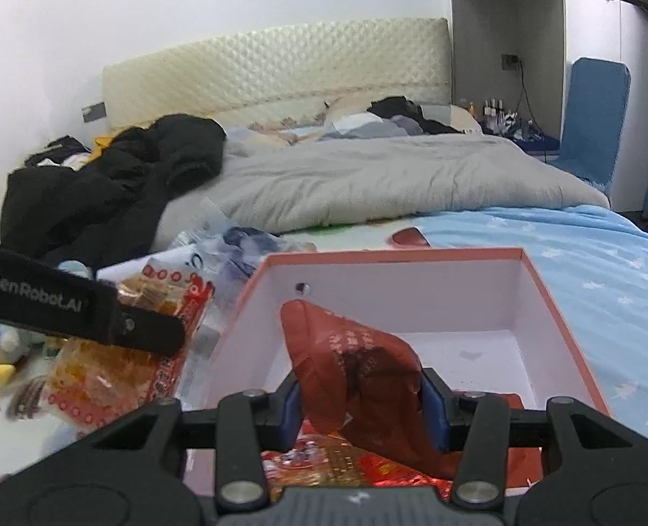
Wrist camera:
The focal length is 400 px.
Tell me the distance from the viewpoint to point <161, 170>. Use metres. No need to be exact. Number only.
0.85

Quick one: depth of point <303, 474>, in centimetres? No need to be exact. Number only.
30

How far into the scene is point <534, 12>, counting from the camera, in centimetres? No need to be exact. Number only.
150

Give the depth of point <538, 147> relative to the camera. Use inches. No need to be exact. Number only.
65

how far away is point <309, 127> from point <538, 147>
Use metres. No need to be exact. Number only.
1.10

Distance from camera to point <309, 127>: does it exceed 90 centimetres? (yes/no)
Yes

